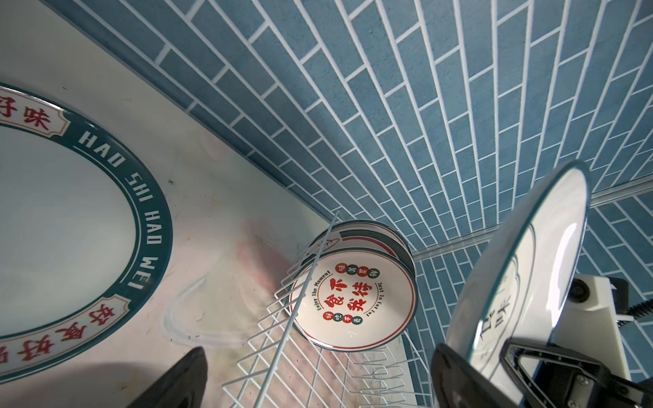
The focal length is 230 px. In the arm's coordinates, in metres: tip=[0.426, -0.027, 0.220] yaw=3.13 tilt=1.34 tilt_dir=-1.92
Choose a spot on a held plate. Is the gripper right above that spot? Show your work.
Held plate: at (522, 276)
Going straight down, the gripper lands at: (106, 394)
Error right in the picture ≈ 0.105 m
Error up in the picture ≈ 0.049 m
Picture right, in the arm's axes = (cos(yaw), sin(yaw)) = (cos(3.13), sin(3.13)) = (-1.000, 0.012)
Picture up, in the arm's axes = (-sin(yaw), cos(yaw)) = (-0.012, -1.000)
Move = error right × picture right + error up × picture up = 0.105 × (-1.000, 0.012) + 0.049 × (-0.012, -1.000) = (-0.106, -0.048) m
New position = tip + move = (0.426, -0.027) + (-0.106, -0.048) = (0.320, -0.075) m
Distance to move = √((-0.106)² + (-0.048)²) = 0.116 m
Lined up (within 0.02 m)? 0.116 ≥ 0.02, so no
